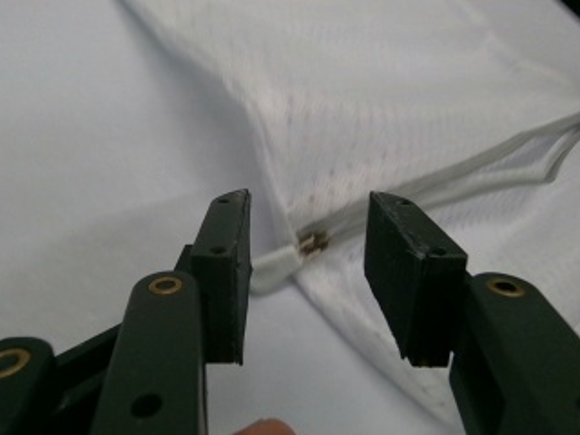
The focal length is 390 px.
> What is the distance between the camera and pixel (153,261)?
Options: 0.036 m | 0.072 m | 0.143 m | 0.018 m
0.143 m
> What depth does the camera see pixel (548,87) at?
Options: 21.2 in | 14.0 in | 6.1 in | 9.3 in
14.0 in
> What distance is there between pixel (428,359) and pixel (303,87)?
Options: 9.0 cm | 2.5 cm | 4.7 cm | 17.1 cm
17.1 cm
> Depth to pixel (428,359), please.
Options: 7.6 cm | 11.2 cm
7.6 cm
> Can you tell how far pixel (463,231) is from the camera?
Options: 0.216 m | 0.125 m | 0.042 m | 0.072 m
0.216 m
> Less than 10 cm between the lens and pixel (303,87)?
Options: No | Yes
No
